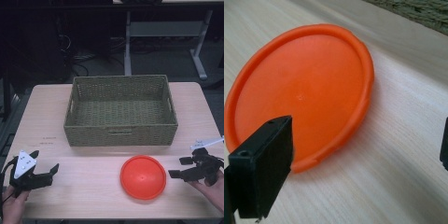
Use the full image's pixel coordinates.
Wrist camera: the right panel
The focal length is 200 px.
Find the distance between the spot at pixel (271,58) and the spot at pixel (283,93).
(A) 0.08 m (B) 0.05 m

(B) 0.05 m

Find the distance between the spot at pixel (322,71) and the plate located at (298,93).
(A) 0.03 m (B) 0.05 m (C) 0.08 m (D) 0.02 m

(A) 0.03 m

Find the distance between the spot at pixel (418,141) and the spot at pixel (436,53).
(A) 0.04 m (B) 0.34 m (C) 0.16 m (D) 0.08 m

(D) 0.08 m

What's the depth of the spot at pixel (245,91) in this frame?
(A) 0.11 m (B) 0.79 m (C) 0.22 m (D) 0.41 m

(C) 0.22 m

Check which of the spot at pixel (418,141) and the plate located at (298,93) is farther from the camera.
(A) the plate located at (298,93) (B) the spot at pixel (418,141)

(A) the plate located at (298,93)

As seen in the photo, which lies farther from the camera: the spot at pixel (231,94) or the spot at pixel (436,53)?
(A) the spot at pixel (231,94) (B) the spot at pixel (436,53)

(A) the spot at pixel (231,94)

How far is the spot at pixel (271,58) from me, looking through this camera?
(A) 0.22 m (B) 0.49 m (C) 0.10 m

(A) 0.22 m

